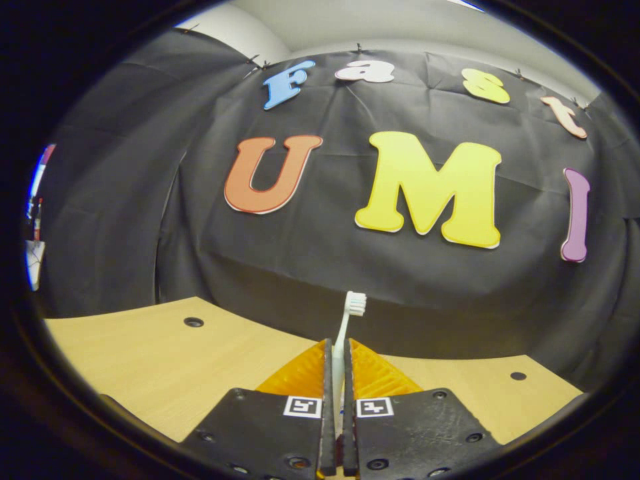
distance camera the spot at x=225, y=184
67.9 centimetres
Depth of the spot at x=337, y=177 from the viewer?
56.3 centimetres
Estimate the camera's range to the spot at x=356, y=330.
48.7 centimetres
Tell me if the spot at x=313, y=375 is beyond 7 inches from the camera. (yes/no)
no
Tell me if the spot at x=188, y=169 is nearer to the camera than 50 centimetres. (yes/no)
no
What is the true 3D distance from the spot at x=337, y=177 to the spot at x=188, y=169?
60.7 centimetres
